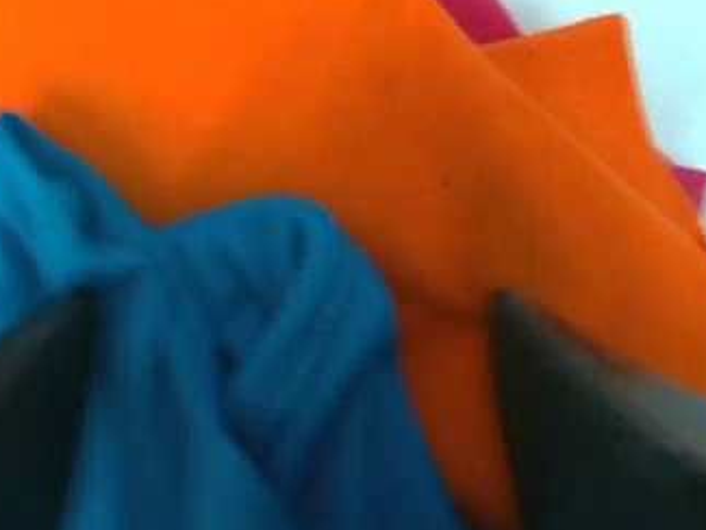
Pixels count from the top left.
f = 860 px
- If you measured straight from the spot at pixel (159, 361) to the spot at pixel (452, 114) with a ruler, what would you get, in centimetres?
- 6 centimetres
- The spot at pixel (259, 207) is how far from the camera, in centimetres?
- 14 centimetres
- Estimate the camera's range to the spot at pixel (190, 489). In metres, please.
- 0.13 metres
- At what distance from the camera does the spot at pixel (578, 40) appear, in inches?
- 7 inches
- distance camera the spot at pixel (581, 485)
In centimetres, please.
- 11 centimetres
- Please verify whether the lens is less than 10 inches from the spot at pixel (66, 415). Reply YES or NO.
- YES
